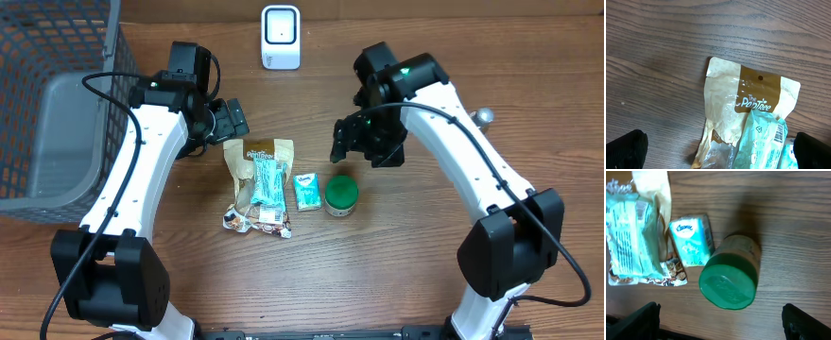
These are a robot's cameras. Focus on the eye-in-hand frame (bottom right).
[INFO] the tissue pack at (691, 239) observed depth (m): 0.218
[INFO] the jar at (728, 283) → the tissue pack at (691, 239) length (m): 0.093
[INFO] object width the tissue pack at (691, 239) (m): 0.055
